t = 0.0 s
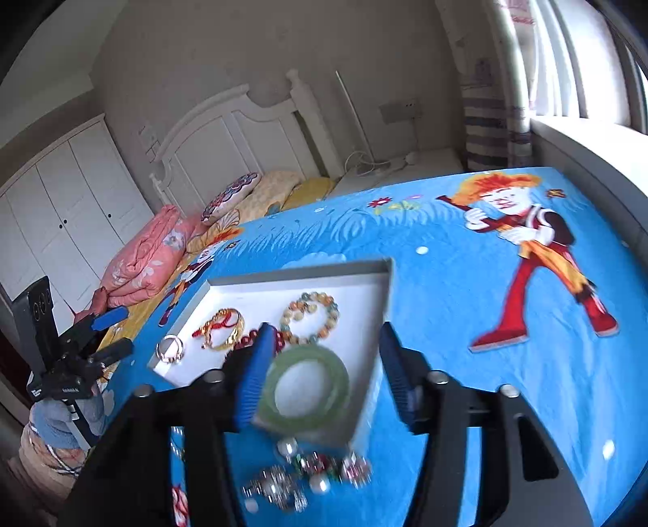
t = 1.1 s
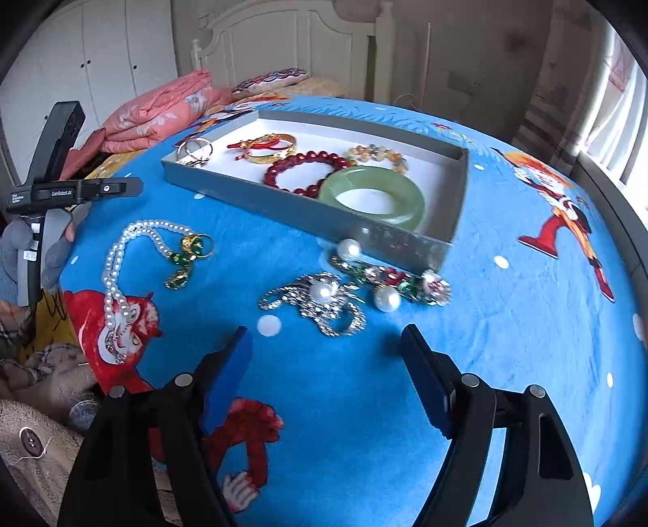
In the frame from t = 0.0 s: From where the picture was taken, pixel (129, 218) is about seventy-one inches away.
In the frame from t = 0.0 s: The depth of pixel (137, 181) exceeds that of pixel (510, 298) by sixty-three inches.
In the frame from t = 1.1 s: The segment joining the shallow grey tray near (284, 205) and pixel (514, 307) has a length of seven inches.
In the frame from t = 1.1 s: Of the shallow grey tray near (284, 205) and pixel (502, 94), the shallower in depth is the shallow grey tray near (284, 205).
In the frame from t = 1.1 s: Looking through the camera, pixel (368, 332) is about five inches away.
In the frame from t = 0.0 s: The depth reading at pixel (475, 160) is twenty-five inches.
